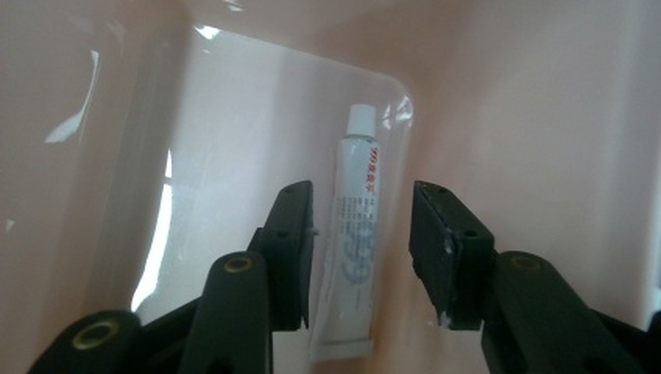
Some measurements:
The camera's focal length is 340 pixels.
<question>Using depth, how far is the surface at x=80, y=144 from the surface at x=220, y=80?</question>
<answer>Approximately 68 millimetres.</answer>
<question>Under 300 millimetres from the camera, the surface at x=136, y=282? Reply YES or NO.</question>
<answer>YES.</answer>
<question>what is distance of the surface at x=387, y=63 to the camera</question>
<answer>Approximately 175 millimetres.</answer>
<question>Which one is farther, camera-wise: the surface at x=133, y=346 or the surface at x=220, y=80?</question>
<answer>The surface at x=220, y=80.</answer>
